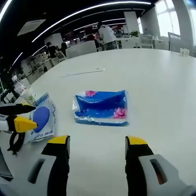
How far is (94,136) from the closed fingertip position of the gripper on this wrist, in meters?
0.047

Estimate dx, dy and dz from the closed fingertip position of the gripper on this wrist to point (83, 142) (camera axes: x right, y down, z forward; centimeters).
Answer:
(-3.9, 3.4, 3.2)

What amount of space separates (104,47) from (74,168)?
3.005m

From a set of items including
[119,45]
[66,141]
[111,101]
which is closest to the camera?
[66,141]

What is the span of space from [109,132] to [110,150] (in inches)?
1.54

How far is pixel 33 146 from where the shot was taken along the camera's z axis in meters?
0.160

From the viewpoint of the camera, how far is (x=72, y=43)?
9.821 feet

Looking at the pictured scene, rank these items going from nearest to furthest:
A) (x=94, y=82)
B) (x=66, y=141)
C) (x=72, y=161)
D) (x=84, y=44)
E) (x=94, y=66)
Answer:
(x=66, y=141)
(x=72, y=161)
(x=94, y=82)
(x=94, y=66)
(x=84, y=44)

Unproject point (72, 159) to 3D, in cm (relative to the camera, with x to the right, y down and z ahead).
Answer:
(-4.9, 12.0, 13.1)

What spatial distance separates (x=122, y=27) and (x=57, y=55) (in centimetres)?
395.1

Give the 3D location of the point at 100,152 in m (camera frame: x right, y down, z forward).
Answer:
(0.004, 0.100, 0.136)

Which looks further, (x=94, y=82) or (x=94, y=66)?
(x=94, y=66)

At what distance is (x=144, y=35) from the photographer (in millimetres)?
1956

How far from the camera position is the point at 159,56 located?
462 millimetres

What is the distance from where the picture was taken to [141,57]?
47.4 cm

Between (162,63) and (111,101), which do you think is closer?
(111,101)

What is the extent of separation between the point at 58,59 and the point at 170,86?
3457 millimetres

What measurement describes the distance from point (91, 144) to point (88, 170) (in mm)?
55

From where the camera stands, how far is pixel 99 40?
2.497 metres

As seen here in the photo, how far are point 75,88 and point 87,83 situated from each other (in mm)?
54

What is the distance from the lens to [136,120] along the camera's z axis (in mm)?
169

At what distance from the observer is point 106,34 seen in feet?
6.542

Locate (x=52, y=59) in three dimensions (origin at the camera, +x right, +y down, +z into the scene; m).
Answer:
(-1.871, -1.601, 2.975)

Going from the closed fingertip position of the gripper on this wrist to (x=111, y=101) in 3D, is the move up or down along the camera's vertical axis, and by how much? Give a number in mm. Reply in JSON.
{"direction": "up", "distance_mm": 50}

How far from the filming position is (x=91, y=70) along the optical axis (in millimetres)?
442

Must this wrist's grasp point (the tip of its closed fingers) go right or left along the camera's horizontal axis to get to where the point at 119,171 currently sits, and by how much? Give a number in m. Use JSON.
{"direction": "right", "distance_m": 0.026}
